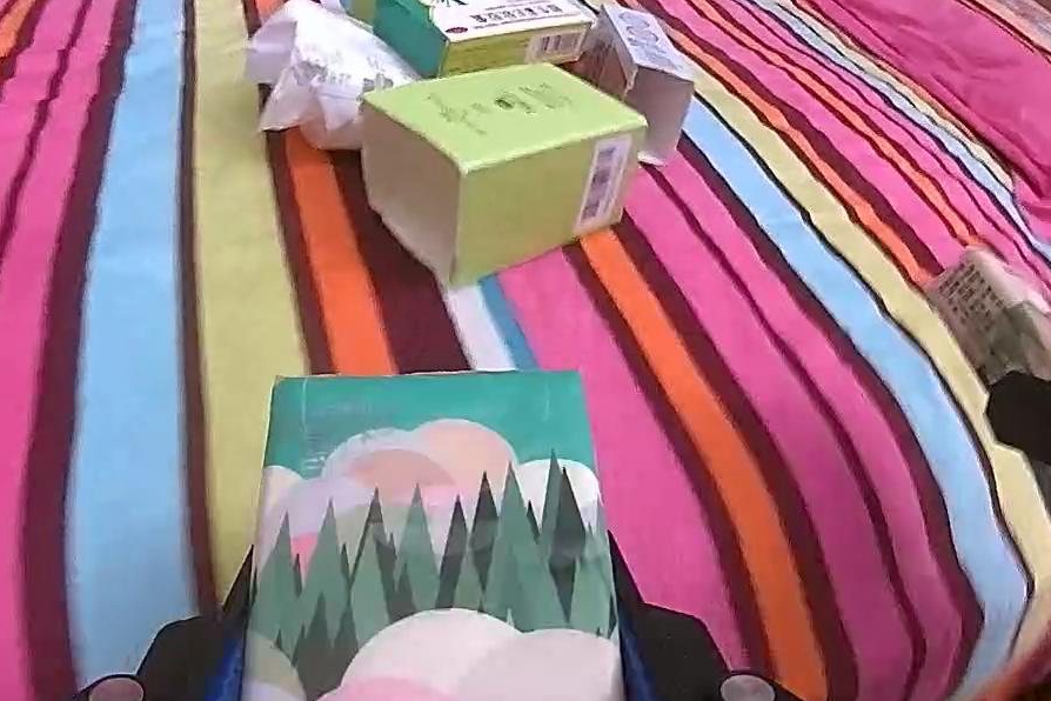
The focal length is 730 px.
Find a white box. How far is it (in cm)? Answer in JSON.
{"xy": [649, 64], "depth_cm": 27.5}
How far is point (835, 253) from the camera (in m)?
0.29
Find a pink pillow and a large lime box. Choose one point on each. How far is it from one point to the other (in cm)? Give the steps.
Pink pillow: at (958, 34), depth ≈ 48.3 cm
Large lime box: at (506, 168), depth ≈ 21.2 cm
Difference across the image ≈ 54.7 cm
Depth difference = 48.3 - 21.2 = 27.1 cm
Straight-line distance = √(difference across the image² + depth difference²) = √(54.7² + 27.1²) = 61.0 cm
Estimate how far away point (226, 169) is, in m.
0.27
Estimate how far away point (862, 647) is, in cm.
17.6
